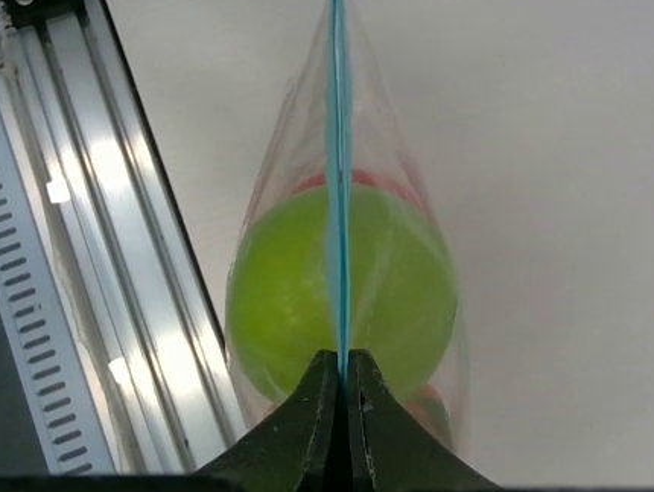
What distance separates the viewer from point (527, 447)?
375 millimetres

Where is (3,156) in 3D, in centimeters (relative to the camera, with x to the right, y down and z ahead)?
(-22.1, -6.1, 42.0)

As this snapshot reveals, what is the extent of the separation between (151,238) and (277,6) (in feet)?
0.63

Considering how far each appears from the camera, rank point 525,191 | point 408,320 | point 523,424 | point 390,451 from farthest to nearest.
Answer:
point 525,191, point 523,424, point 408,320, point 390,451

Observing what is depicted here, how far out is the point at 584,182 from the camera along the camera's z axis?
41.2 cm

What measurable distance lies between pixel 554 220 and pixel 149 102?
294 millimetres

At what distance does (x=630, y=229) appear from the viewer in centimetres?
40.5

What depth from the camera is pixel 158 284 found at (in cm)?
40.1

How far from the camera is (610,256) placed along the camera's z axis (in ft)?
1.31

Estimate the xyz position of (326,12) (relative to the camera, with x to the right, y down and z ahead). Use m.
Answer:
(0.000, -0.167, 0.438)

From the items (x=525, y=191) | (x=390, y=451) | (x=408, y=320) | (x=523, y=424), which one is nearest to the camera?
(x=390, y=451)

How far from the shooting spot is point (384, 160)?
1.358 feet

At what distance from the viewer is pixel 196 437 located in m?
0.38

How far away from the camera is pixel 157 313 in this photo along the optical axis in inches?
15.61

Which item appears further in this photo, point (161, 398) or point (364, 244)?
point (161, 398)

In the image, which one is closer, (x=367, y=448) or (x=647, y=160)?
(x=367, y=448)

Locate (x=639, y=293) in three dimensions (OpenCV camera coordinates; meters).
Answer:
(0.214, 0.032, 0.395)

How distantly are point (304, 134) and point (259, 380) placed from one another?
264mm

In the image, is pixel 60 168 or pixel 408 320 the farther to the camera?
pixel 60 168

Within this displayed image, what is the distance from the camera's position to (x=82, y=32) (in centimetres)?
44.2

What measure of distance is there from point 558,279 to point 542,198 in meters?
0.06

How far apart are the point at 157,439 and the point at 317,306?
0.831ft

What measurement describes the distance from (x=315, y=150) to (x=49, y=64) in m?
0.20
